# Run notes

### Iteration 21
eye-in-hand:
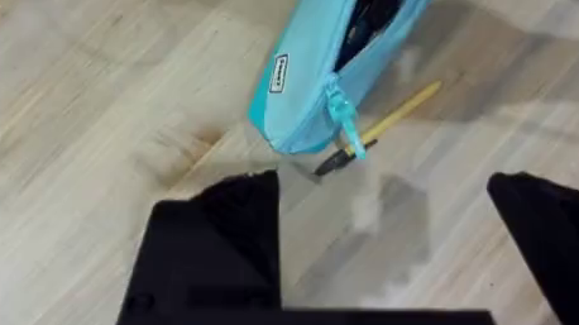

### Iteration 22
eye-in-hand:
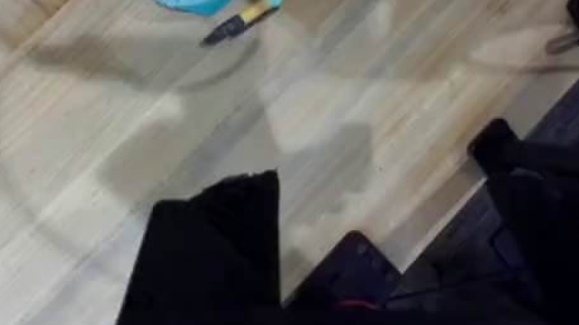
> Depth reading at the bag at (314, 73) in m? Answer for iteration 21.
0.336
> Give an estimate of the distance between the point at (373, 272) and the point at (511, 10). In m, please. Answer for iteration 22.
0.276

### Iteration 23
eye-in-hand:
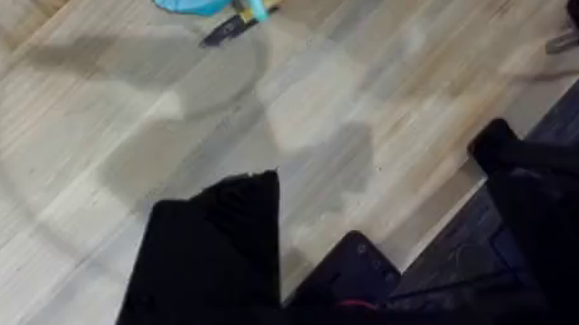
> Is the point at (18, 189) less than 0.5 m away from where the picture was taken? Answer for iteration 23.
Yes
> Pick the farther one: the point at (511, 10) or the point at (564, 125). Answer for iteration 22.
point at (564, 125)

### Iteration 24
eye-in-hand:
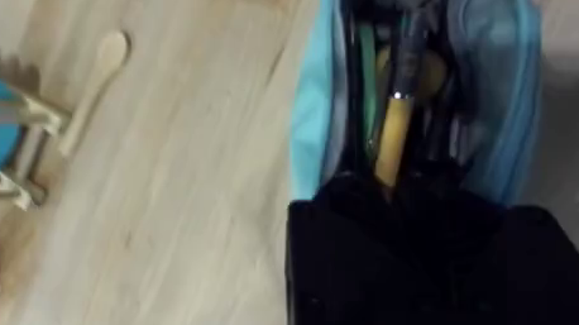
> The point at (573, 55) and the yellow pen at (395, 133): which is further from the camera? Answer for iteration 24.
point at (573, 55)
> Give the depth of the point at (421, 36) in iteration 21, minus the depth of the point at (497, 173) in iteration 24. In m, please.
0.243
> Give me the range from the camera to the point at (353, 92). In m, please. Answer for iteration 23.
0.396
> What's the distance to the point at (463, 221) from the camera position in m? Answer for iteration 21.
0.427
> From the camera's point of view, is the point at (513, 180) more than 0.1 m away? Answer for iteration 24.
Yes
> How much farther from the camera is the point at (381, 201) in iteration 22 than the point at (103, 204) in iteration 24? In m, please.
0.061
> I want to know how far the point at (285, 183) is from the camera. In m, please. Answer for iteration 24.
0.306
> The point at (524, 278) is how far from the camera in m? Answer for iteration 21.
0.426
